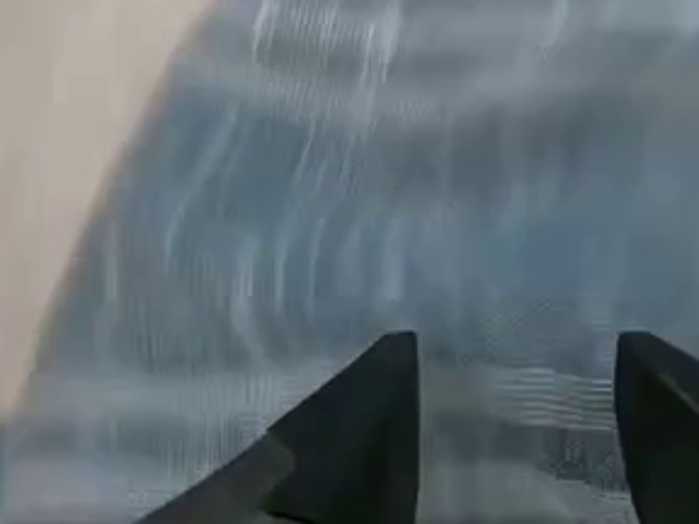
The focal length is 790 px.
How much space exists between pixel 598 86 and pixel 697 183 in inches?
1.63

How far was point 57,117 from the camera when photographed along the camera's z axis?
0.304 metres

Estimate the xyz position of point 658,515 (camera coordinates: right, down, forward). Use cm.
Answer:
(3.6, 3.0, 8.8)

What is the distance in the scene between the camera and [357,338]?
21.6 centimetres

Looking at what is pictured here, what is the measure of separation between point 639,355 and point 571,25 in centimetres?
16.7

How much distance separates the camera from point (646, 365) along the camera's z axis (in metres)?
0.090

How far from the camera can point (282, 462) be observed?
70mm

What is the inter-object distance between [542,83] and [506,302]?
0.069 metres

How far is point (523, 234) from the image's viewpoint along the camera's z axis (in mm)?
215

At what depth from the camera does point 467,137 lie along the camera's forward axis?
229 mm

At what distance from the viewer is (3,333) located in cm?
26.8

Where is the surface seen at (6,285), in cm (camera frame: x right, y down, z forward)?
(-11.3, 0.7, 27.6)

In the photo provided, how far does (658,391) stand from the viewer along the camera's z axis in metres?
0.085

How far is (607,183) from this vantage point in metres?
0.214

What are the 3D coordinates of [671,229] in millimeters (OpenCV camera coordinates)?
(88, -9, 206)

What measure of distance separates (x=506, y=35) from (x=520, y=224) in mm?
63

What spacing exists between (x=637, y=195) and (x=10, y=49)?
0.249m
